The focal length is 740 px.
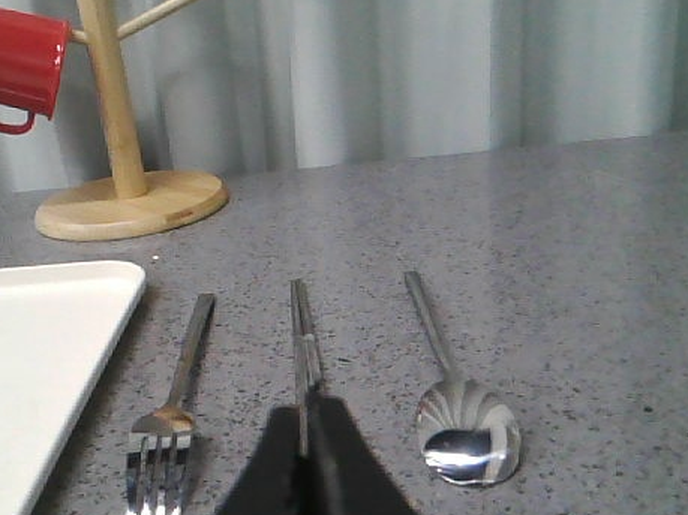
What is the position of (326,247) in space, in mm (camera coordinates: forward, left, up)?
(477, 12, 6)

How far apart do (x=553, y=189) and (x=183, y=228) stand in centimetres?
27.3

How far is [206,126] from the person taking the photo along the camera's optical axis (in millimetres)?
652

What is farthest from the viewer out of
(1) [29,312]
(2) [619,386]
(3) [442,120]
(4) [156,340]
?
(3) [442,120]

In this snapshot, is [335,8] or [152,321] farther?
[335,8]

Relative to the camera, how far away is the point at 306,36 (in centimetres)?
62.3

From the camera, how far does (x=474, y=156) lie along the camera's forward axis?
2.160ft

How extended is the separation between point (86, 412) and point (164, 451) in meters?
0.071

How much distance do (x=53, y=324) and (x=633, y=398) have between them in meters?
0.288

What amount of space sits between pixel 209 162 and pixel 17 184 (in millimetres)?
183

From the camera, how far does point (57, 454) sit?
0.270 meters

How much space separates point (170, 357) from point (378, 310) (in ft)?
0.360

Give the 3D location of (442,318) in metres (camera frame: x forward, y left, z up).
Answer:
(0.377, -0.050, -0.031)

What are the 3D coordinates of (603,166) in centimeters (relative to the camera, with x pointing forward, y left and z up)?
(60.1, -20.4, 7.2)

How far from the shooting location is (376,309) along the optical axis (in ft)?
1.279

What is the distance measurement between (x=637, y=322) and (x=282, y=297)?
180mm

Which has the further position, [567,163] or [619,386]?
[567,163]

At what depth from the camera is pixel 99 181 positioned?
0.624 meters

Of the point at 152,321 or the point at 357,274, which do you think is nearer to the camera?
the point at 152,321

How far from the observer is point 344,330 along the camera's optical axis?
37.1 cm

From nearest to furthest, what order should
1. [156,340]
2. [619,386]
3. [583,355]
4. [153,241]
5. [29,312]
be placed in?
1. [619,386]
2. [583,355]
3. [156,340]
4. [29,312]
5. [153,241]

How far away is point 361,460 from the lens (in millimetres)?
93

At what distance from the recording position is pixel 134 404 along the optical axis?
317mm
